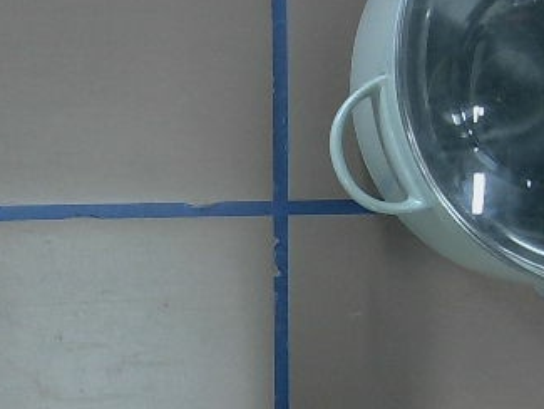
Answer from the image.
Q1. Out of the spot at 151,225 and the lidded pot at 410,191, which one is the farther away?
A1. the spot at 151,225

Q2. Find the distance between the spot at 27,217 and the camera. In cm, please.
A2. 51.8 cm

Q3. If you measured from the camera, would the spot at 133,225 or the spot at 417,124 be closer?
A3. the spot at 417,124

